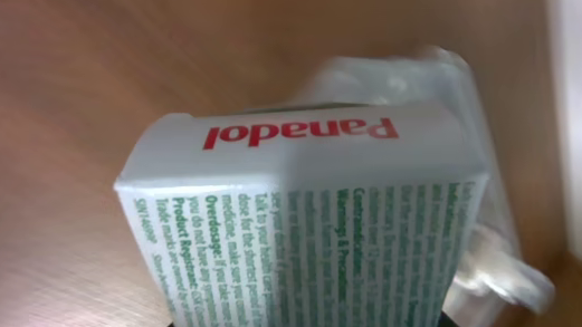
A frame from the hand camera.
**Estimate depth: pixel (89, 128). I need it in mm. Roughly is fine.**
~217 mm

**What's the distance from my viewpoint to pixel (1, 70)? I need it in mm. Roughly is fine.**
~189 mm

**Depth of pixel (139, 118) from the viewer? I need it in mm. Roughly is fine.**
~230 mm

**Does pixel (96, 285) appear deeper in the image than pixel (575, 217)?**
No

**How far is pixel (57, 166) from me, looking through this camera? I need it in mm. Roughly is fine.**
~215 mm

